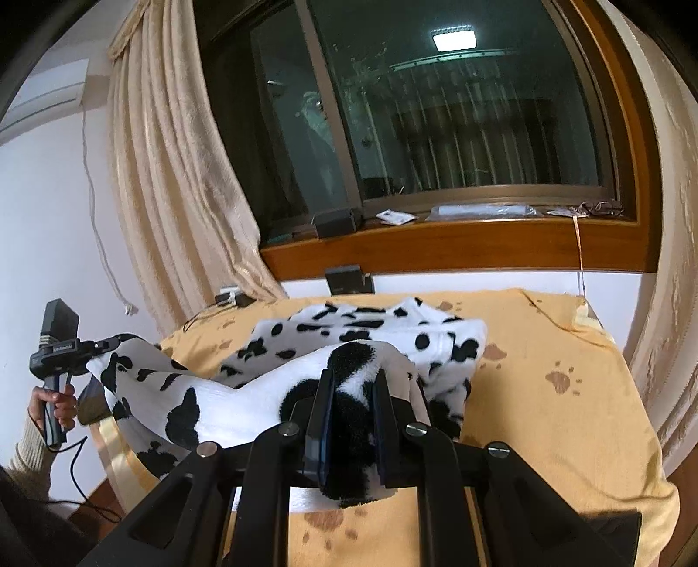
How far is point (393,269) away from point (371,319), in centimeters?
17.5 cm
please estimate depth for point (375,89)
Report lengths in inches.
24.5 in
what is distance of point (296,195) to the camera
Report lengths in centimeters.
96.2 cm
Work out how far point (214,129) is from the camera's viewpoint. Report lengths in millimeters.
675 mm
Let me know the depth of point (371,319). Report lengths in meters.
0.549 m
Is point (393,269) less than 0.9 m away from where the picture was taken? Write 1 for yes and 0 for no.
1
